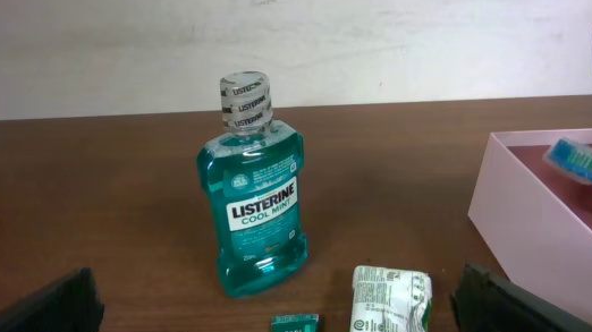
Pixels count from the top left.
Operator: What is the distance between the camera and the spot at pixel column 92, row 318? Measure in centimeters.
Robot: 9.0
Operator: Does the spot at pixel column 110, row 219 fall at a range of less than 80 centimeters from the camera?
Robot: yes
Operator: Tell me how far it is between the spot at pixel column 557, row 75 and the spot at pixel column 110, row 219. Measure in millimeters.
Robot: 690
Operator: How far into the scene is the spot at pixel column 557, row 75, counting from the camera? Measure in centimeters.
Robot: 60.6
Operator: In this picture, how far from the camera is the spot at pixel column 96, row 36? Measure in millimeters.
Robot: 549
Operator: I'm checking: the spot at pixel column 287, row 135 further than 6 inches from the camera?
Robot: yes
